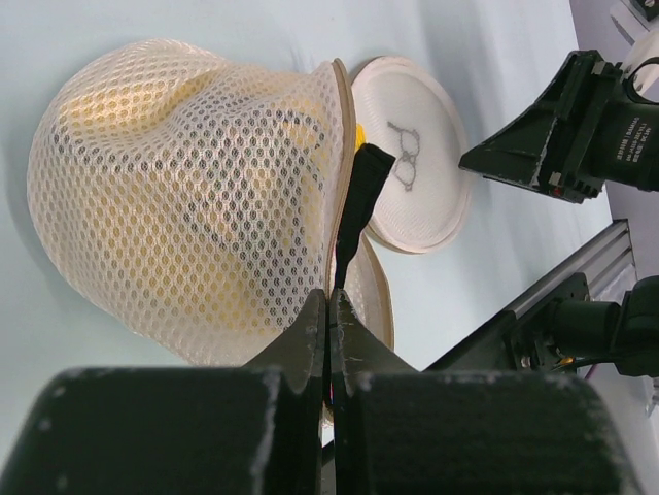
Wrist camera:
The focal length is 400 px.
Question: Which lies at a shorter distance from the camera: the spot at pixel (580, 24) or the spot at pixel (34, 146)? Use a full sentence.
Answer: Of the spot at pixel (34, 146) and the spot at pixel (580, 24), the one nearer the lens is the spot at pixel (34, 146).

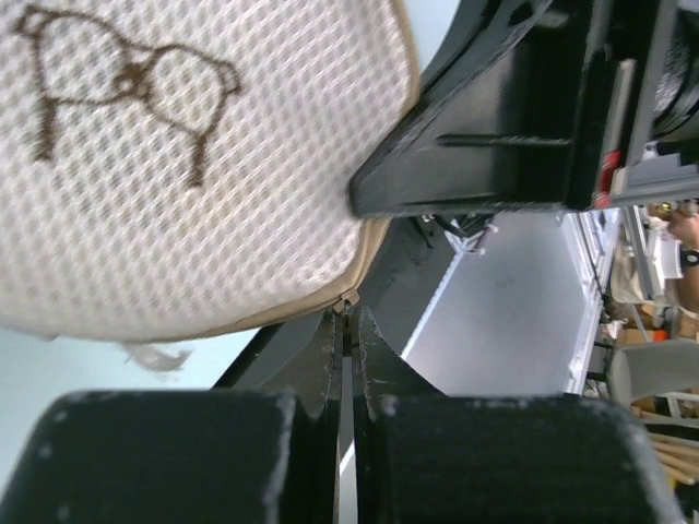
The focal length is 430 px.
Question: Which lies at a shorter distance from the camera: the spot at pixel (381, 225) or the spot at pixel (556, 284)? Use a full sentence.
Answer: Of the spot at pixel (556, 284) and the spot at pixel (381, 225), the one nearer the lens is the spot at pixel (381, 225).

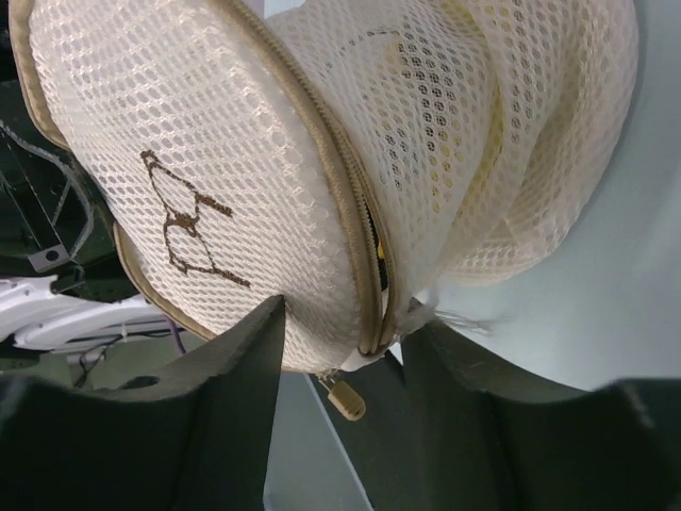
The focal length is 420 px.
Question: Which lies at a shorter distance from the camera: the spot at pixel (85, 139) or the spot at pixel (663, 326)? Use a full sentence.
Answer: Of the spot at pixel (663, 326) and the spot at pixel (85, 139), the one nearer the lens is the spot at pixel (663, 326).

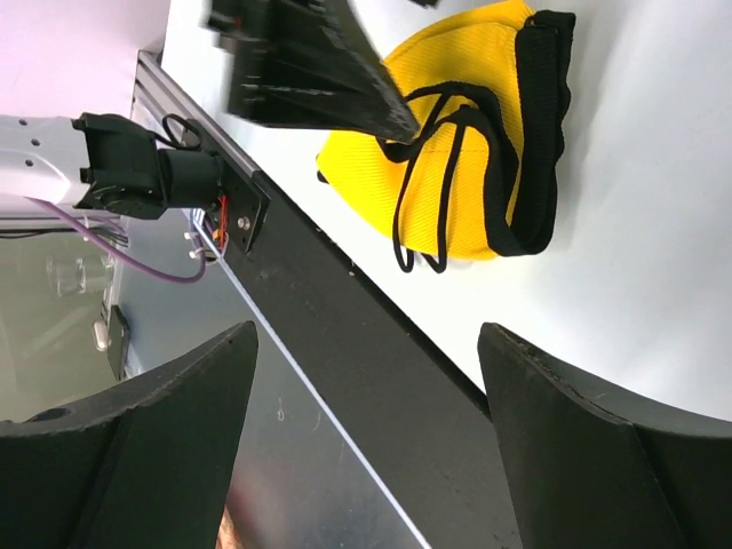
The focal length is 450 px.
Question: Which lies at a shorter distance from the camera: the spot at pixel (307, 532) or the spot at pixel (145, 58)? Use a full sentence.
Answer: Of the spot at pixel (145, 58) and the spot at pixel (307, 532), the one nearer the lens is the spot at pixel (307, 532).

